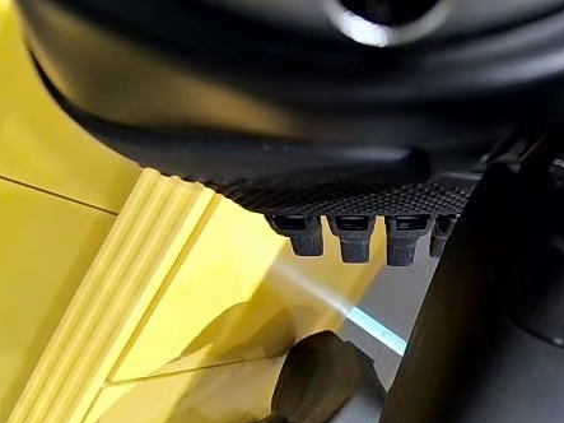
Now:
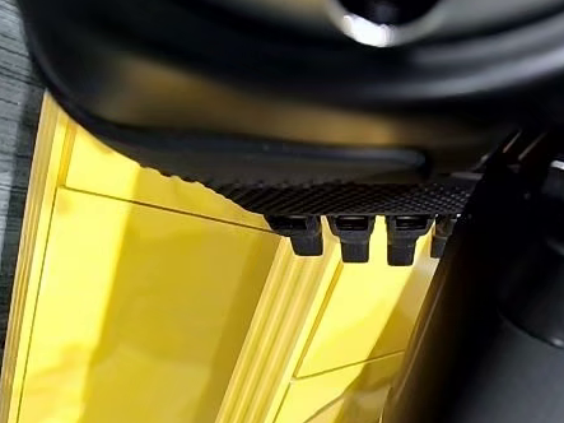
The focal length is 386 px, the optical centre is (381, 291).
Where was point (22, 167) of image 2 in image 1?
out of view
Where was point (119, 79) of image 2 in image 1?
on the gripper
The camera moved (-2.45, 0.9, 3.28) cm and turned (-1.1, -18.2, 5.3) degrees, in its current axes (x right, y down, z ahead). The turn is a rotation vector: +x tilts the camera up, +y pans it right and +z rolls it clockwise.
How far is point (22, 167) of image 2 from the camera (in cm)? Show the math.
In image 1: out of view, so can't triangulate
Depth ≈ 61.3 cm
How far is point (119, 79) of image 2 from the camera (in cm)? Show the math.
In image 1: it moves with the camera, so can't triangulate
Depth ≈ 4.5 cm
